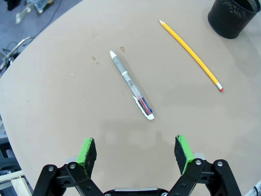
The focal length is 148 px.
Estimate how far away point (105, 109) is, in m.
0.259
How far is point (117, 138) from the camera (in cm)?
25.0
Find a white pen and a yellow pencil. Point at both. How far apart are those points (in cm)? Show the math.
White pen: at (131, 84), depth: about 25.4 cm
Yellow pencil: at (190, 50), depth: about 24.3 cm
Offset across the image: about 12.4 cm
Depth offset = 25.4 - 24.3 = 1.1 cm
Distance = sqrt(offset across the image^2 + depth offset^2) = sqrt(12.4^2 + 1.1^2) = 12.4 cm
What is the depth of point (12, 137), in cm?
29.0
